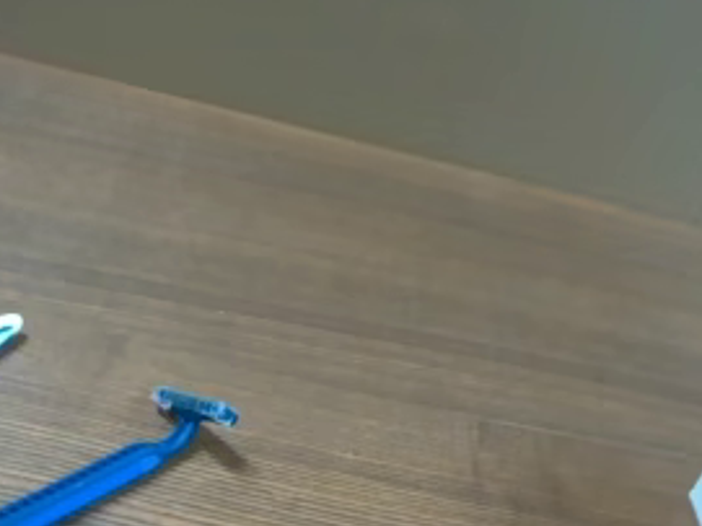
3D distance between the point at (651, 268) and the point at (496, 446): 0.246 meters
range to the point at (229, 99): 0.620 meters
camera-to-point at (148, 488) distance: 0.315 meters
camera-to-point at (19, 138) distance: 0.511 meters
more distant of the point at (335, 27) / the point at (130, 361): The point at (335, 27)
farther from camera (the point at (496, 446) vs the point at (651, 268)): The point at (651, 268)
